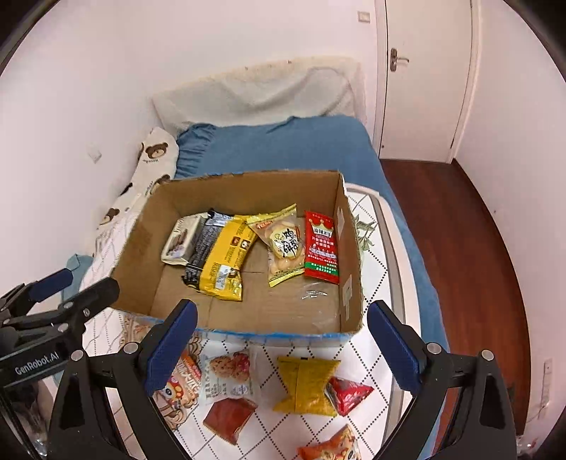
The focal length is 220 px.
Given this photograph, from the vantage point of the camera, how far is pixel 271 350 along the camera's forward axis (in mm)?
288

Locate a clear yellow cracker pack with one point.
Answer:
(285, 244)

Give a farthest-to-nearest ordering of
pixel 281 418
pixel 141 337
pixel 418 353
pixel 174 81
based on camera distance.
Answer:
pixel 174 81
pixel 141 337
pixel 281 418
pixel 418 353

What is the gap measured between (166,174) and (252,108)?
751 millimetres

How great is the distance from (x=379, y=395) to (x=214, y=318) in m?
0.275

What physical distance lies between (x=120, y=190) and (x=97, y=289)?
1399 mm

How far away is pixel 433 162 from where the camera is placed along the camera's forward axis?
5.482ft

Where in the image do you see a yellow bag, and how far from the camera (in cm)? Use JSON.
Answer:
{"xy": [306, 386], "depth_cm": 22.8}

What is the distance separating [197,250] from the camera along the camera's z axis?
0.356m

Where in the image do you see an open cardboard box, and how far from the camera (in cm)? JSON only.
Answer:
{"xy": [350, 248], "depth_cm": 27.3}

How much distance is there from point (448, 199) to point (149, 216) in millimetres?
1946

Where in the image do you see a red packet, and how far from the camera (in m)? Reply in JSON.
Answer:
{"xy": [321, 248], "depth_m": 0.352}

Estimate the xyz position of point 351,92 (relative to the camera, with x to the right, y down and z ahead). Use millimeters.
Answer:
(477, -1011, 1191)

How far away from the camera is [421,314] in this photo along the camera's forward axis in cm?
26.7

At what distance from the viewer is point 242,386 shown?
0.790 feet

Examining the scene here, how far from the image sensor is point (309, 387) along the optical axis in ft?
0.741

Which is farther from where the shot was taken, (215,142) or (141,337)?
(215,142)

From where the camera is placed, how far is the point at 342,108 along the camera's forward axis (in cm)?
130.8

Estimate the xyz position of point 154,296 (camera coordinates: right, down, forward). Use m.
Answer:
(-0.234, 0.103, 0.344)

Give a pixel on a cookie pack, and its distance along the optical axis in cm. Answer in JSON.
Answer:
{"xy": [228, 375], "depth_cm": 25.3}

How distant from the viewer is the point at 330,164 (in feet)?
3.422

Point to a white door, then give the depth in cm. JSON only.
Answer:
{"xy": [421, 78], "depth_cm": 104.4}

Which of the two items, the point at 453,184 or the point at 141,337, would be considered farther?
the point at 453,184
